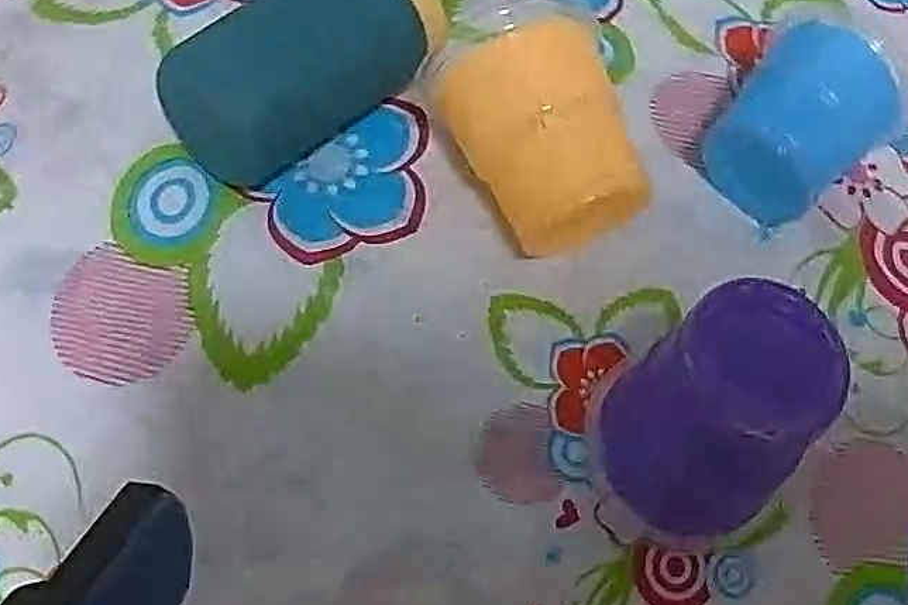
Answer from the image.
Prompt: Which is it in the photo: is the purple cup @ (712, 419) up or down from the blue cup @ (821, 95)? Return JSON.
Response: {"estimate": "down"}

Prompt: In this gripper camera view, is the blue cup @ (821, 95) too wide to fit between fingers that open to 10cm? Return JSON.
Response: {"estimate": false}

Prompt: Does the blue cup @ (821, 95) need to be pushed right or left to be horizontally centred in the photo? Return JSON.
Response: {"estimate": "left"}

Prompt: does moving the purple cup @ (712, 419) to the blue cup @ (821, 95) mean bringing it closer to the camera or farther from the camera? Return JSON.
Response: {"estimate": "farther"}

Prompt: Determine whether the purple cup @ (712, 419) must move left or right to become horizontally centred in the image. Return JSON.
Response: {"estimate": "left"}

